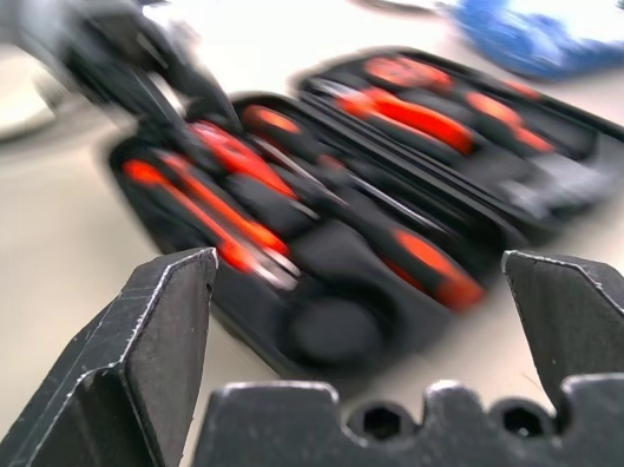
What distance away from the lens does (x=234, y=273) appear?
22.6 centimetres

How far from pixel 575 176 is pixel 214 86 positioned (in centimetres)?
24.5

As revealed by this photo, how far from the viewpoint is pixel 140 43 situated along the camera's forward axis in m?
0.284

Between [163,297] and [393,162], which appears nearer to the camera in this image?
[163,297]

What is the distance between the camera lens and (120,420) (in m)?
0.063

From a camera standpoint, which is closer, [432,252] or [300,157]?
[432,252]

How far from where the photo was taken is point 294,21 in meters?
0.596

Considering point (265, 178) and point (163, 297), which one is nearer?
point (163, 297)

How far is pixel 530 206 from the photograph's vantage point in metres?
0.259

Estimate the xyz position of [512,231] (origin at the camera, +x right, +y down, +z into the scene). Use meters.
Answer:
(0.105, -0.001, 0.238)

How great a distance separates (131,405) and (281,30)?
0.577 m

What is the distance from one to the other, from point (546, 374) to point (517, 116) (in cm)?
29.6

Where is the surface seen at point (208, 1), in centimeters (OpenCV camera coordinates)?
(-14.6, -32.7, 67.1)

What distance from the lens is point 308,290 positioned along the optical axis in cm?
22.4

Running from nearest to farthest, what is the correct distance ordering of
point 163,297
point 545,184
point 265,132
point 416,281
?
point 163,297 < point 416,281 < point 545,184 < point 265,132

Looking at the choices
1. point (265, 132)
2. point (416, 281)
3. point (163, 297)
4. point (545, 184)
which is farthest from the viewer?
point (265, 132)

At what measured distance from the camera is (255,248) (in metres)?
0.244

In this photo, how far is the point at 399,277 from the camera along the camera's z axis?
0.722 feet

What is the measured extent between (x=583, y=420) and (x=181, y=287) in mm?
63

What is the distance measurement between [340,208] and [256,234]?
50 mm

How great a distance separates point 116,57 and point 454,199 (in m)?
0.212

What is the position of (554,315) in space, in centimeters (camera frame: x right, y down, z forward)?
(4.4, 1.5, 8.1)

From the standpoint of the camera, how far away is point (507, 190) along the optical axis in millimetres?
270
